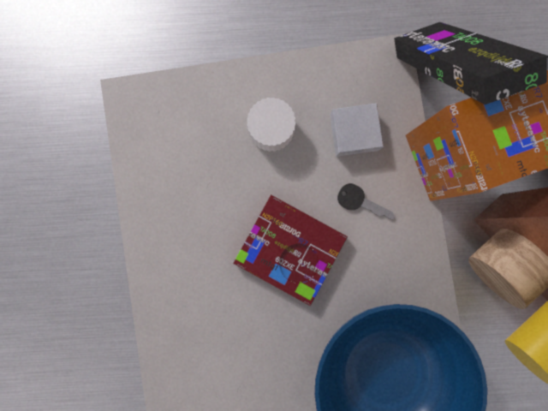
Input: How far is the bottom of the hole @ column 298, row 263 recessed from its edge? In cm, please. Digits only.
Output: 0.3
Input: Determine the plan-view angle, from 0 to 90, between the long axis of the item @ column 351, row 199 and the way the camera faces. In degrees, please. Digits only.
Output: 64
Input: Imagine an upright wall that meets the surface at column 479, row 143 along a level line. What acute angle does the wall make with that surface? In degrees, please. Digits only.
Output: 90
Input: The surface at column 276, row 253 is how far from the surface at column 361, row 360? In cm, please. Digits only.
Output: 11.0
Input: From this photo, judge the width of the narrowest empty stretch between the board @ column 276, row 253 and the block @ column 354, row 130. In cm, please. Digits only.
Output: 5.4
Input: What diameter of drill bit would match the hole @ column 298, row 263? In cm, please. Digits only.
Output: 3.1
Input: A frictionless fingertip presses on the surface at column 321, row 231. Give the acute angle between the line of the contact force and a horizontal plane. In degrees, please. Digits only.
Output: 90
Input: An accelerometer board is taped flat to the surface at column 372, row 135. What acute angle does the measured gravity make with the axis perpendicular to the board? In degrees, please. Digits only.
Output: 0
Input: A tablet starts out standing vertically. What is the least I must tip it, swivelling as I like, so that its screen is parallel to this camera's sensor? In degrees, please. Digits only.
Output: 87
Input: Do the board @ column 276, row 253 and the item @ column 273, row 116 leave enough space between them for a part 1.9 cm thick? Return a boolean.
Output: True
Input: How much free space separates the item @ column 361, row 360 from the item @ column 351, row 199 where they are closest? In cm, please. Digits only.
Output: 7.1
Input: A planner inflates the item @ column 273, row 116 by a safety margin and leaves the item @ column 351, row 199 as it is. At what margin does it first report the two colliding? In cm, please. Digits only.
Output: 5.7
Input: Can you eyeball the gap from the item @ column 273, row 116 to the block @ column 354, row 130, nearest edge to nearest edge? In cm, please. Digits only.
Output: 3.1
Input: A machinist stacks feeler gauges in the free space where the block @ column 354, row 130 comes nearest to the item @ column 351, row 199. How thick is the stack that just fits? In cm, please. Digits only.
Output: 2.4
